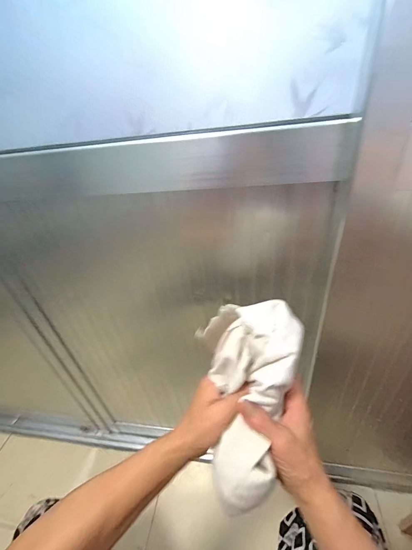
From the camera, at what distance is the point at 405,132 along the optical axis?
0.813 feet

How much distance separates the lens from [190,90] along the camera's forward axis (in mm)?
304

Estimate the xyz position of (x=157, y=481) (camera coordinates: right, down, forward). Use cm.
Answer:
(-4.9, 20.9, 26.5)

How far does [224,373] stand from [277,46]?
13.80 inches

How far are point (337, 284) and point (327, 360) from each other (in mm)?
163

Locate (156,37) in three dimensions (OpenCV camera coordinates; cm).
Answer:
(-5.3, -25.6, 28.2)

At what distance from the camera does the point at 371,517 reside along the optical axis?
0.387 meters

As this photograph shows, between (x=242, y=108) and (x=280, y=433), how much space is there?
0.348 m

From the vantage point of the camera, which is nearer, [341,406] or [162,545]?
[341,406]

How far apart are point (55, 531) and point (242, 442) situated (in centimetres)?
19.1

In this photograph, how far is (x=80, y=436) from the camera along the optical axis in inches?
35.64

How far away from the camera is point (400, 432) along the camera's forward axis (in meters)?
0.550

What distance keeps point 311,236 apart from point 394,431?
49.6cm

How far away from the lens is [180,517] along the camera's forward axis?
0.720 m

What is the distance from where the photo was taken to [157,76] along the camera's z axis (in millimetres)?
303

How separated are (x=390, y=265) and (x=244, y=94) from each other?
0.277 metres

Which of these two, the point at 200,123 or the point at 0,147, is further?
the point at 0,147

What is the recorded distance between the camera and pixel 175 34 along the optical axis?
0.279 metres

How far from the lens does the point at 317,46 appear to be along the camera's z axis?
264 mm

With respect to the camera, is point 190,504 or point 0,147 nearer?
point 0,147

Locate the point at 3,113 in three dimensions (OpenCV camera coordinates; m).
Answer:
(-0.318, -0.253, 0.409)

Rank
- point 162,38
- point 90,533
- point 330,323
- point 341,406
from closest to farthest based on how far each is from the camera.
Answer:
point 90,533 < point 162,38 < point 330,323 < point 341,406

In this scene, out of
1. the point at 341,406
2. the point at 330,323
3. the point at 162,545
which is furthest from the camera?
the point at 162,545
